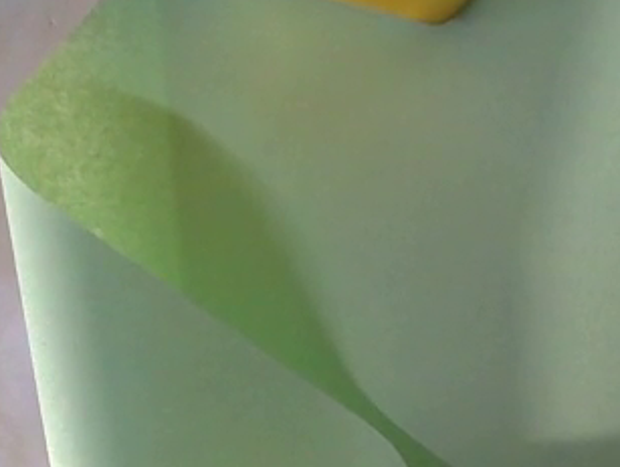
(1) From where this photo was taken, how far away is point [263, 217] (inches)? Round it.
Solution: around 4 inches
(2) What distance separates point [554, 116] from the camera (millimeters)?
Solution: around 92 millimeters
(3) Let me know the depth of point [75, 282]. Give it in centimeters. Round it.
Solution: around 12 centimeters
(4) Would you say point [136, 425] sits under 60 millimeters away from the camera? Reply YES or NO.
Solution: NO
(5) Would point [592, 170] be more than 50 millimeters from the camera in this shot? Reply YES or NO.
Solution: YES
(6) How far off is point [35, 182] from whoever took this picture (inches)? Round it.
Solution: around 5 inches
